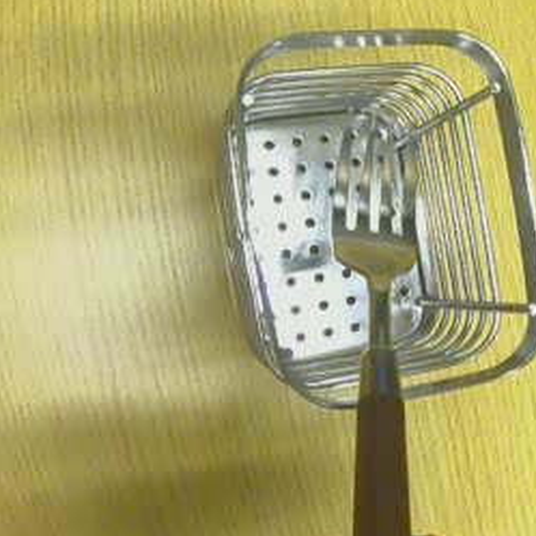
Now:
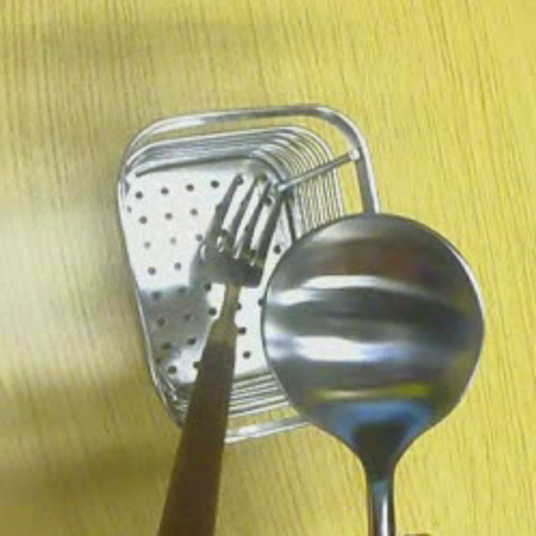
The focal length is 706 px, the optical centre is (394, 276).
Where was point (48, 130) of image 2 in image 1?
[143, 84]
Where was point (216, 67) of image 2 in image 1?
[323, 23]
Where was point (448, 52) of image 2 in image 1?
out of view
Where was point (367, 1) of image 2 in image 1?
out of view
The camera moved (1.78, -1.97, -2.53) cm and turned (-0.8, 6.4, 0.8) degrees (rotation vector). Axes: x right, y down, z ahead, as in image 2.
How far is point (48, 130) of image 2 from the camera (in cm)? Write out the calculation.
In image 1: (143, 84)
Lens distortion: too large to triangulate
Estimated depth ≈ 27.4 cm
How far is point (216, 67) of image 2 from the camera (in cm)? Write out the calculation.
In image 1: (323, 23)
Lens distortion: too large to triangulate
Estimated depth ≈ 30.9 cm
